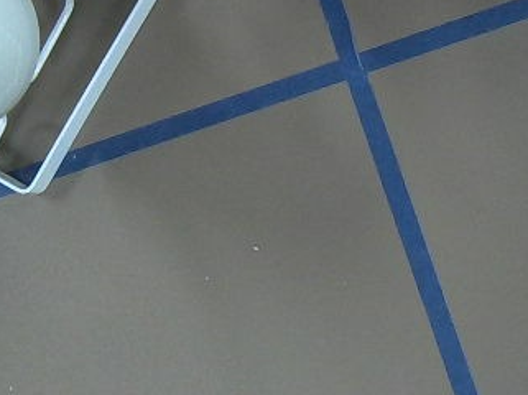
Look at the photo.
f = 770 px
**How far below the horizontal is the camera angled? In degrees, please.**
83 degrees.

